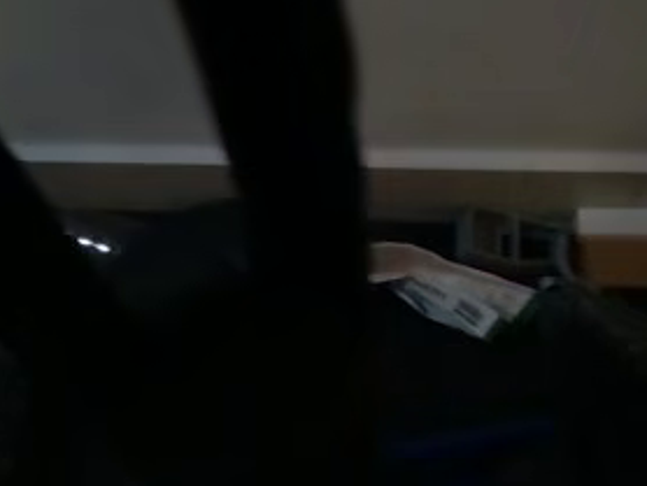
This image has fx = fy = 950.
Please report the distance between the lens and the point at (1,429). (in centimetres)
7.9 cm
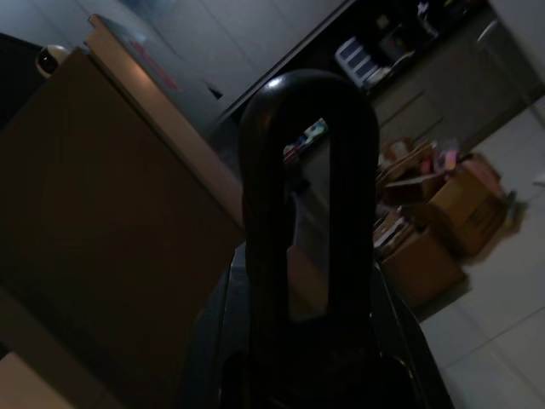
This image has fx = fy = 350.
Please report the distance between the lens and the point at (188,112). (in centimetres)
67.6 cm
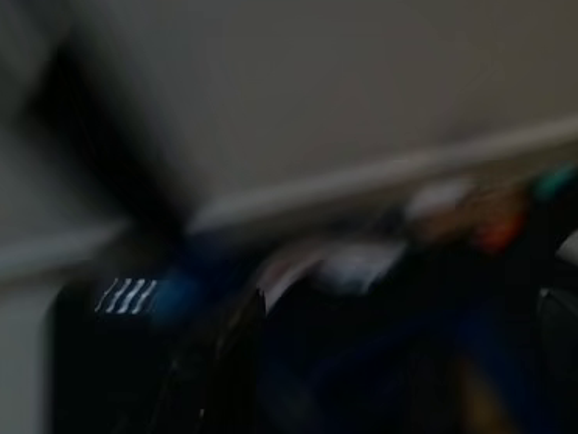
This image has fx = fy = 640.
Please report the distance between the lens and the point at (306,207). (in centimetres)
88.9 cm
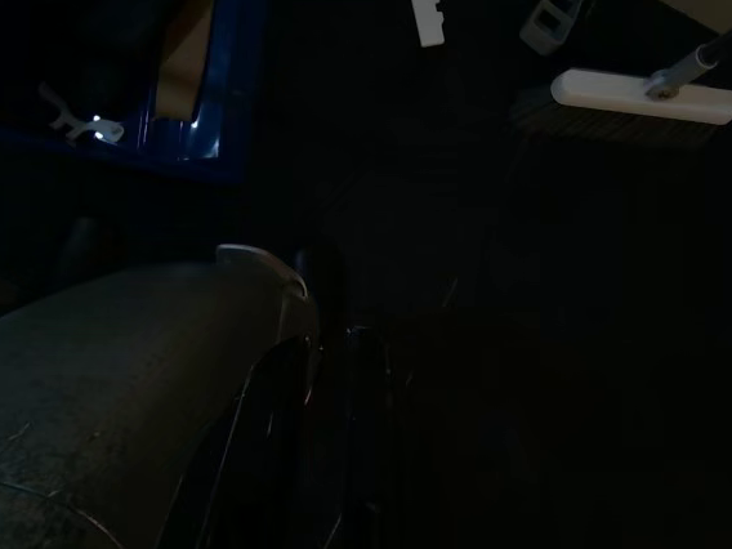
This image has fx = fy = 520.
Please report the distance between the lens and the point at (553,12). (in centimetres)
60.5 cm
